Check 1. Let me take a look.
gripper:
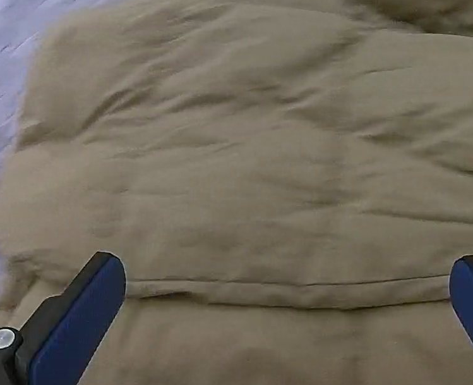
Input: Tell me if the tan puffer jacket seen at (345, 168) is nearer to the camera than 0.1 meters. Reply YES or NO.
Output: NO
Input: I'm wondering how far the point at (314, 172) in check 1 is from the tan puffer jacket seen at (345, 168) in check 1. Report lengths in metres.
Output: 0.014
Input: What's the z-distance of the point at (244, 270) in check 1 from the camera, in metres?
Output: 0.175
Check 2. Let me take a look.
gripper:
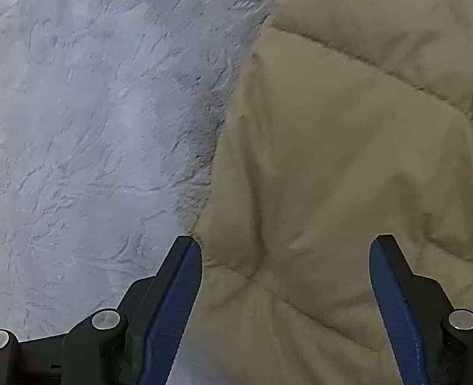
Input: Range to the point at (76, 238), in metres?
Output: 0.266
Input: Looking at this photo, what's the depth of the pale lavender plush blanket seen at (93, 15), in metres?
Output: 0.283
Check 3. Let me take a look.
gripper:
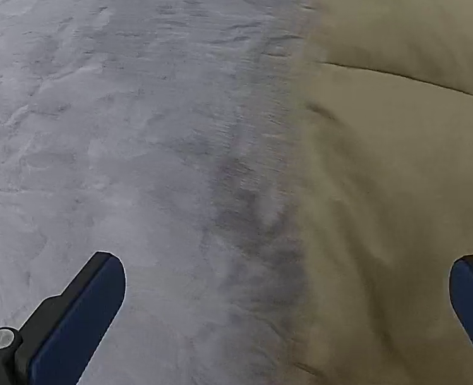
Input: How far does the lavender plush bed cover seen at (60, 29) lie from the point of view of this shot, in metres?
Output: 0.209
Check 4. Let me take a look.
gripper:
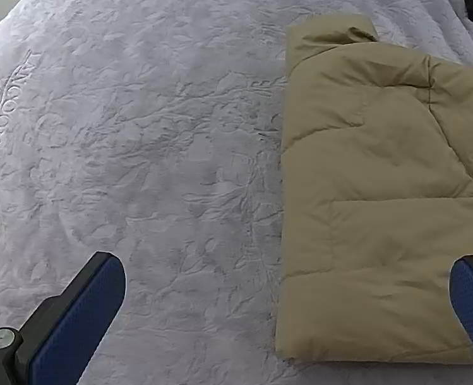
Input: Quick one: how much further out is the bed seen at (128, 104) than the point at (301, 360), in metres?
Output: 0.184
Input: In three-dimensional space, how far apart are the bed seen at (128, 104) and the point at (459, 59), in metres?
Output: 0.518
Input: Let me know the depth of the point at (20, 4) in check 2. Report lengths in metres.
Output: 0.302
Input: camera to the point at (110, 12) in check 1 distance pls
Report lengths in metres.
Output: 0.225
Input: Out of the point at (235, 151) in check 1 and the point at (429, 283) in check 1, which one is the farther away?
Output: point at (235, 151) in check 1
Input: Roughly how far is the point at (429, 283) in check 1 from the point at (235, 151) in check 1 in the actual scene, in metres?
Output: 0.111
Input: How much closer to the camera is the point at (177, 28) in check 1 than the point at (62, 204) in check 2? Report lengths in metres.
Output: 0.057
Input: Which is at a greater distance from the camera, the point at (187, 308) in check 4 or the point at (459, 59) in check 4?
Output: point at (459, 59) in check 4
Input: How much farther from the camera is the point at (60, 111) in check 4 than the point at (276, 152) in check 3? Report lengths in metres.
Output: 0.364
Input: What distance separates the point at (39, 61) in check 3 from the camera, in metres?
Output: 0.205
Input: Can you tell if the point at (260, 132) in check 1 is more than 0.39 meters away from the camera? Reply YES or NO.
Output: NO
